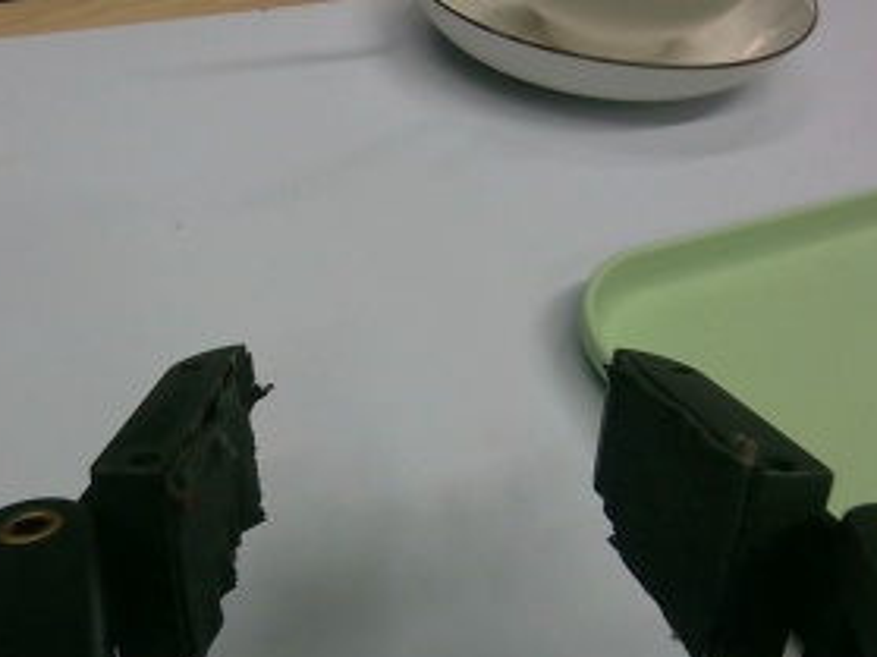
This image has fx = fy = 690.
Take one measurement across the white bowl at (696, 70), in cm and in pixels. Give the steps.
Physical size ≈ 13.3 cm
Opposite edges: (466, 50), (787, 50)
Size in pixels = 787 − 466 = 321 px
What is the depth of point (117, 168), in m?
0.253
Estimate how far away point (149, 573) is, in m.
0.073
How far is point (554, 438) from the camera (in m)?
0.181
